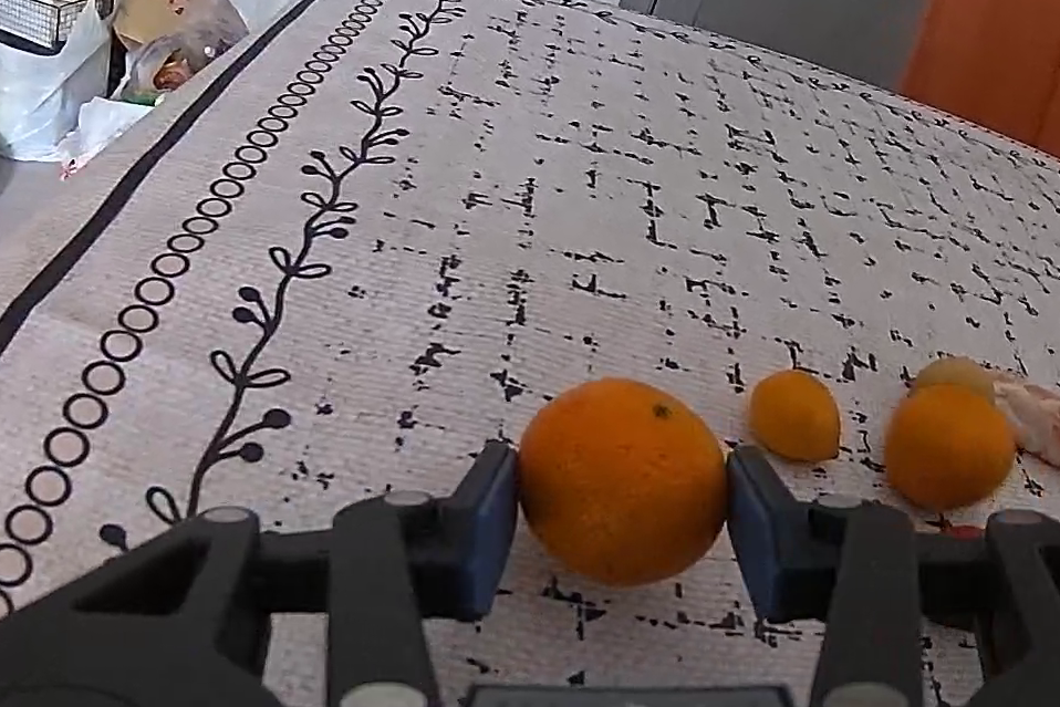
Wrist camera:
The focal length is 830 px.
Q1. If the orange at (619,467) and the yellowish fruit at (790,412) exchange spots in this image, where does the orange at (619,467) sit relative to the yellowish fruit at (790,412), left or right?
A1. right

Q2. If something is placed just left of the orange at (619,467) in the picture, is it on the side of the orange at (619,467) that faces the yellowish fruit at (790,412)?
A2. no

